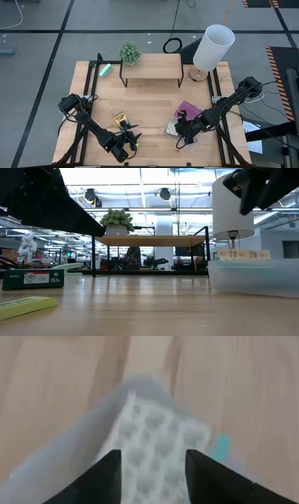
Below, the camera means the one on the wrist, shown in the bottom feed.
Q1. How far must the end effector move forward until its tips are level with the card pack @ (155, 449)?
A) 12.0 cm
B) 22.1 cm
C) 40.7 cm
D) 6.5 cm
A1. D

